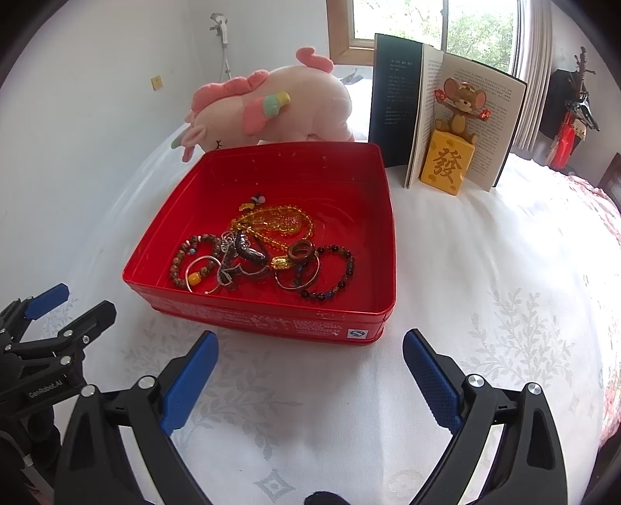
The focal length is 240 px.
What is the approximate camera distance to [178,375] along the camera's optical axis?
2.65 inches

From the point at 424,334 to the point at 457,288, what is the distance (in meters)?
0.068

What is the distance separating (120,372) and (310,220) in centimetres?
29.7

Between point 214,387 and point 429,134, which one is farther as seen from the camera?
point 429,134

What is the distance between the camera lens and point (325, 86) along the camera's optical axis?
11.78 inches

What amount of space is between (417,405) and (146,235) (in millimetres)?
311

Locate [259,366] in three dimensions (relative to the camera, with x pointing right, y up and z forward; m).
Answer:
(-0.045, -0.090, 0.194)

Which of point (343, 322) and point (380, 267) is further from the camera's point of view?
point (380, 267)

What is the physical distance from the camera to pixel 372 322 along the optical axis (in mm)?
153

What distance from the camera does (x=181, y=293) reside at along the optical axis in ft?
0.540

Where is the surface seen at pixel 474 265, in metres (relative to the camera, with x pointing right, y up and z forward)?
(0.191, -0.001, 0.230)

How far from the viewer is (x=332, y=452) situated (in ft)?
0.474

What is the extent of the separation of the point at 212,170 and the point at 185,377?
33.2 cm

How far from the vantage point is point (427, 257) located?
0.242 m

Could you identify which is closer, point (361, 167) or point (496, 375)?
point (496, 375)

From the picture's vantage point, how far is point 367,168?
0.294 meters

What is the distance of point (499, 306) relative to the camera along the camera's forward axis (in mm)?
196
